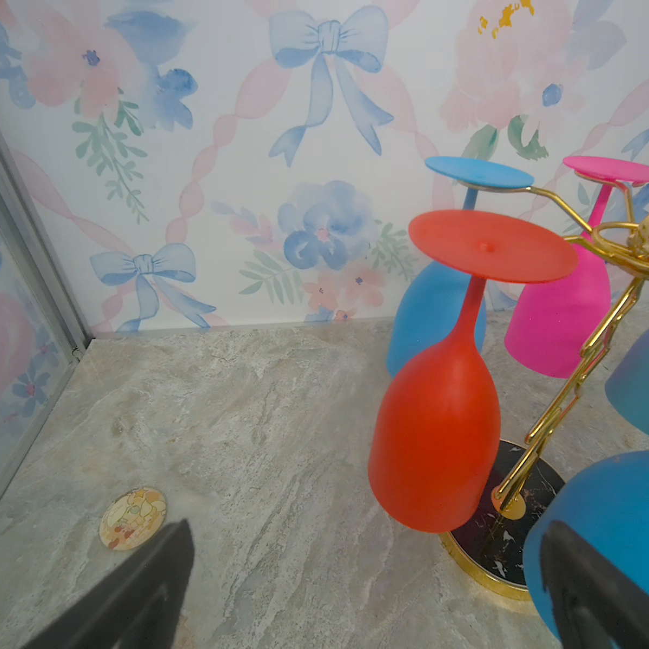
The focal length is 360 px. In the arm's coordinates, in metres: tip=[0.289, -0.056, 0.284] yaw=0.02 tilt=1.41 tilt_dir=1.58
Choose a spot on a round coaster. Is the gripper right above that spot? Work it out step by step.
Round coaster: pixel (132, 517)
Spot straight below the gripper: below the picture
Gap right in the picture ~ -0.210 m
Gap up in the picture ~ 0.148 m
Picture right, in the arm's axes = (cos(yaw), sin(yaw)) = (cos(0.02), sin(0.02)) = (1.000, 0.020)
Picture up, in the arm's axes = (-sin(yaw), cos(yaw)) = (-0.020, 1.000)
Move = gap right * picture right + gap up * picture up = -0.210 * (1.000, 0.020) + 0.148 * (-0.020, 1.000) = (-0.213, 0.144) m
Goal = tip + move = (0.289, -0.056) + (-0.213, 0.144) = (0.076, 0.088) m
Distance to move = sqrt((-0.213)**2 + 0.144**2) = 0.257 m
Lined up (within 0.02 m)? 0.257 >= 0.02, so no
